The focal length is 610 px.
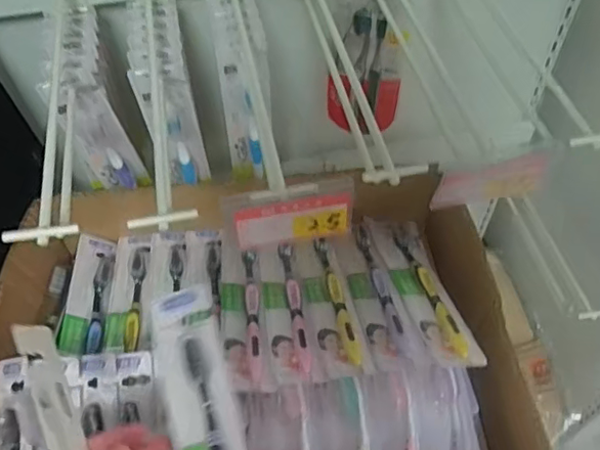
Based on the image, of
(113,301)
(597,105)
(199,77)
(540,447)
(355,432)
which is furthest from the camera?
(597,105)

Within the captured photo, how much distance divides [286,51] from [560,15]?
1.059ft

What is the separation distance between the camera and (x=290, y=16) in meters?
0.619

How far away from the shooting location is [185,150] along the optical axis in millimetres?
560

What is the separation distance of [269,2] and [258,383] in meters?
0.369

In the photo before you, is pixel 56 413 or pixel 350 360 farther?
pixel 350 360

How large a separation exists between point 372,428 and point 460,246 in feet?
0.618

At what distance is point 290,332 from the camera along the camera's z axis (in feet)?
1.664

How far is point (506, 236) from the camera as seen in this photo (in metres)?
1.099

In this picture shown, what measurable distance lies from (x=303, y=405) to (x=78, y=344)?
0.211m

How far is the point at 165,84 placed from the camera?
490 millimetres

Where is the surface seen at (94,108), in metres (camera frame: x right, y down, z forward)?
(-0.169, -0.096, 0.506)

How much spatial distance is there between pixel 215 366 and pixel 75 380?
0.149 metres

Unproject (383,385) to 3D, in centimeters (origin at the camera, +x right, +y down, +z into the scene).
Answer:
(6.9, 13.2, 50.2)

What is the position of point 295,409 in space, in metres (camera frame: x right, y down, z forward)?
(-0.004, 0.147, 0.487)

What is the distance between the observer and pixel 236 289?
0.557 meters

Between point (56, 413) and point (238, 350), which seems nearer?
point (56, 413)

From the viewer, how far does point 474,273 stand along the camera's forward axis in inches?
21.53

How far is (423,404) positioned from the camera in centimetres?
49.7

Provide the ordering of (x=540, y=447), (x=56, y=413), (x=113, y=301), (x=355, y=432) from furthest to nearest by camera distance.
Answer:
1. (x=113, y=301)
2. (x=355, y=432)
3. (x=540, y=447)
4. (x=56, y=413)

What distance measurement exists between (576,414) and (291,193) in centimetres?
81.7

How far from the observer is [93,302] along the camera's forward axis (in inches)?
23.00

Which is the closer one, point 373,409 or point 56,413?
point 56,413
